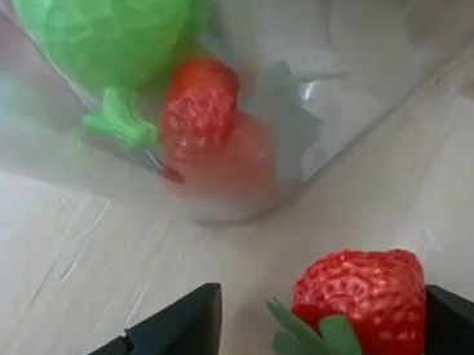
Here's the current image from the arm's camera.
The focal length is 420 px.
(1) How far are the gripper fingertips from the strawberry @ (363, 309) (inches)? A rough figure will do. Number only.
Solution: 1
